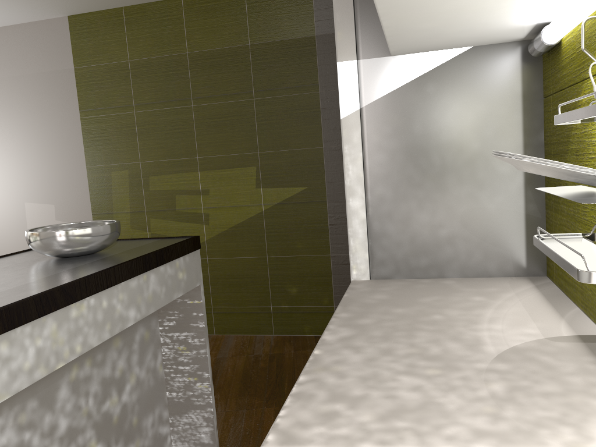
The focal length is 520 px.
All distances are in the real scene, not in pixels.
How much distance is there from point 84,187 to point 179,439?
2922mm

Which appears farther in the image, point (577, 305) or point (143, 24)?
point (143, 24)

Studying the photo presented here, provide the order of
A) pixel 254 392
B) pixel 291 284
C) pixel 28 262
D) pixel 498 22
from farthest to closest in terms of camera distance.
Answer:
pixel 291 284 > pixel 254 392 > pixel 28 262 > pixel 498 22

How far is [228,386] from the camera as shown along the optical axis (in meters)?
3.32

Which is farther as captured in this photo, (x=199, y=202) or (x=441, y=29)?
(x=199, y=202)

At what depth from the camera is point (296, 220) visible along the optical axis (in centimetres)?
408

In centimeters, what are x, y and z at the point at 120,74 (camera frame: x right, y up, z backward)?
(-147, 123, -426)

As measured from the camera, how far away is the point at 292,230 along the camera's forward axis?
4097 mm

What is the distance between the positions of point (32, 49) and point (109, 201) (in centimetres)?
146

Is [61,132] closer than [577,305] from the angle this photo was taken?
No

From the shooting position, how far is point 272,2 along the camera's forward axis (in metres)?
3.89

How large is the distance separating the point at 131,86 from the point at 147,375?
2914 millimetres

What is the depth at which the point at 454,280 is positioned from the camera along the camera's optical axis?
4.10 feet

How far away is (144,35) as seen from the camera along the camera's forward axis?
4.17 metres

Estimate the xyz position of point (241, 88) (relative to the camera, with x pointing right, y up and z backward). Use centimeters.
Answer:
(-44, 106, -404)

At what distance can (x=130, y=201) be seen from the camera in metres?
4.39

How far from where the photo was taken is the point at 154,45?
416cm

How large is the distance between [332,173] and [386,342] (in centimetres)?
315

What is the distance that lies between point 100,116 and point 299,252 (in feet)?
6.67

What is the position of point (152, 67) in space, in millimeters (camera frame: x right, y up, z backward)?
(-1184, 1269, -4190)

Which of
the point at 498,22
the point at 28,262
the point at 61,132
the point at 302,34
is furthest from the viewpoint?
the point at 61,132

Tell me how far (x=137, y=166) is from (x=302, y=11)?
1831 mm

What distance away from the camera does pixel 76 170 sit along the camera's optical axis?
14.7ft
